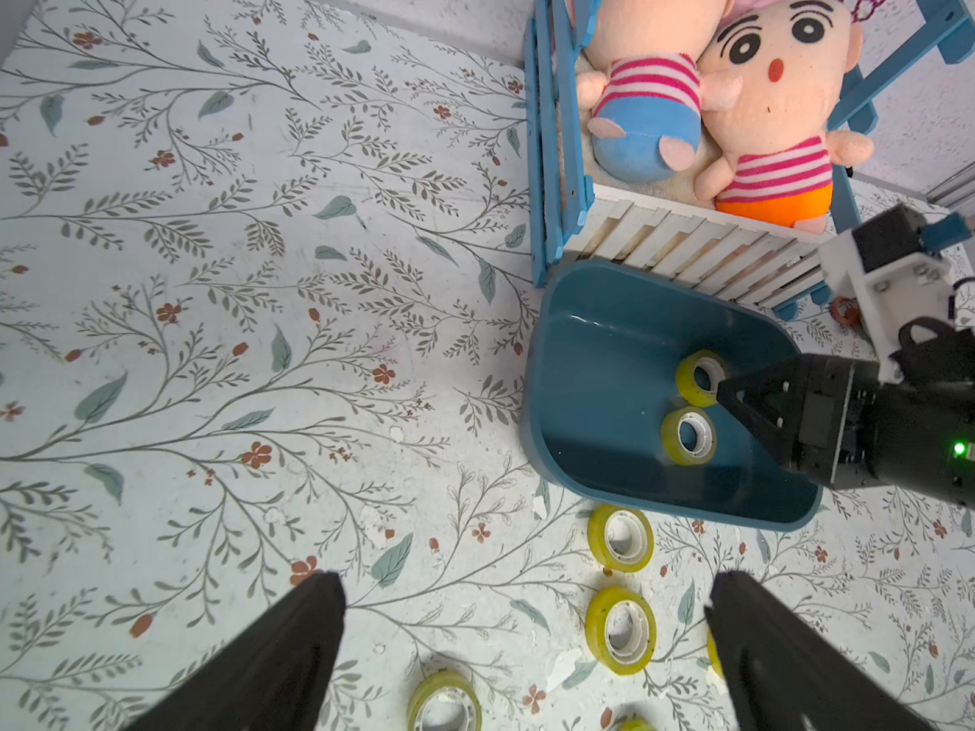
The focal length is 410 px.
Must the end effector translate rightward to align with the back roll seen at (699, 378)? Yes
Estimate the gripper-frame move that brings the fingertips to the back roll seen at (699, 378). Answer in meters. 0.152 m right; 0.099 m down; 0.276 m forward
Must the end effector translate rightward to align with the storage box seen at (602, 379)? Yes
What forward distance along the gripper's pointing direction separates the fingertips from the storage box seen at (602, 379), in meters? Roughly 0.252 m
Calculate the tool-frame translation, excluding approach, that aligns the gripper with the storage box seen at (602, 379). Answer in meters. 0.056 m right; 0.087 m down
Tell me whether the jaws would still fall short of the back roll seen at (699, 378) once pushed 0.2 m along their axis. Yes
